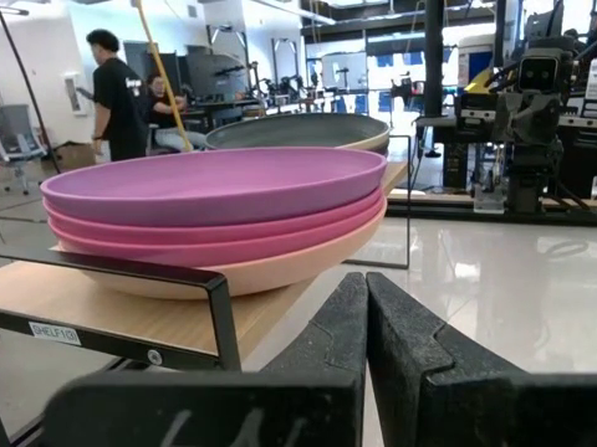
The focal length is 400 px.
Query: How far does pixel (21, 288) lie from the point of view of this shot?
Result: 0.232 m or so.
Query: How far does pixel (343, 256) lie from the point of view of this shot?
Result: 0.203 m or so.
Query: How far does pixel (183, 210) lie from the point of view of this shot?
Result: 0.163 m or so.
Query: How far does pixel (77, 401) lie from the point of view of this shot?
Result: 0.036 m or so.
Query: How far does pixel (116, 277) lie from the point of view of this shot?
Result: 0.175 m or so.
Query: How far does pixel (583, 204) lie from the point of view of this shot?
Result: 0.672 m or so.
